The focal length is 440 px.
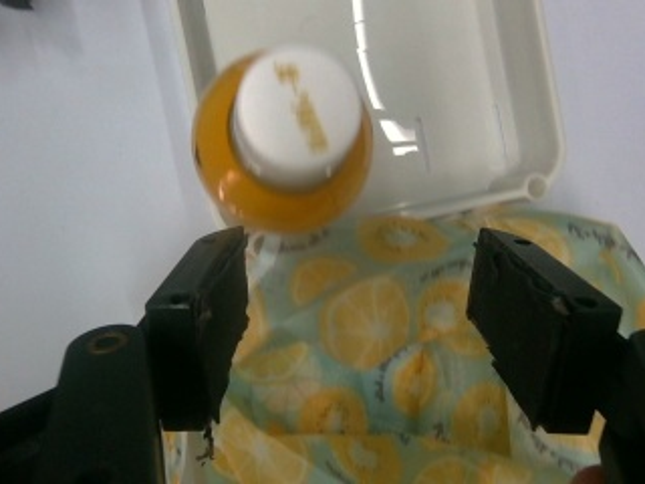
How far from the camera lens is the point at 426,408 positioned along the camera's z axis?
26.9 cm

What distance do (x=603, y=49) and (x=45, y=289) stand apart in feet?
1.275

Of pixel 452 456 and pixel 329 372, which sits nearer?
pixel 452 456

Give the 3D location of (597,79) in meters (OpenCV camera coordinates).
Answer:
(0.189, -0.111, 0.301)

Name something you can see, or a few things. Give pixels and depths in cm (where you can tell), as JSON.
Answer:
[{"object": "lemon-print cloth bag", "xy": [373, 333], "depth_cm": 19.1}, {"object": "white cap", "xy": [285, 138]}, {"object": "white tray", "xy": [535, 122], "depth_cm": 26.8}]

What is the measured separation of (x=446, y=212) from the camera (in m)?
0.249

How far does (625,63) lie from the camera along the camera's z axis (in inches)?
11.98

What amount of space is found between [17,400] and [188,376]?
0.780 feet

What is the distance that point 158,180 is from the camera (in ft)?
0.833

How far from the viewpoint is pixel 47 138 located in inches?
9.53

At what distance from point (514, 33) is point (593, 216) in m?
0.136

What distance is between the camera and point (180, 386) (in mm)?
73

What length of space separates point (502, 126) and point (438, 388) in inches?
6.73

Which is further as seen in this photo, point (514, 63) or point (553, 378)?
point (514, 63)

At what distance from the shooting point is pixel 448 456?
23.2 centimetres

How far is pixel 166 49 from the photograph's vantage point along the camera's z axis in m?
0.252

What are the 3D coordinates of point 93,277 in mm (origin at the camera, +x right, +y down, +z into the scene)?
(-132, 20, 249)

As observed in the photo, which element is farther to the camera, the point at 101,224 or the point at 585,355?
the point at 101,224
